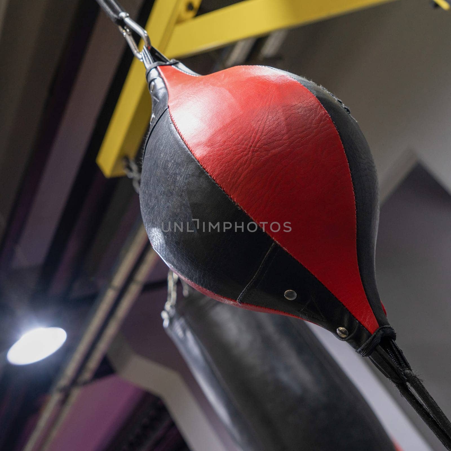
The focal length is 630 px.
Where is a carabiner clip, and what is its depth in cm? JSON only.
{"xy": [132, 41], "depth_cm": 61.6}
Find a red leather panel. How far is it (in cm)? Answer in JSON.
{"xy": [276, 167], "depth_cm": 46.3}
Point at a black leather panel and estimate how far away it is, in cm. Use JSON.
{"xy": [360, 188], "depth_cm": 47.9}
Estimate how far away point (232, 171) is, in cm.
47.5
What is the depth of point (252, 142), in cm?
47.0
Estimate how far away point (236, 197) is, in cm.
47.2
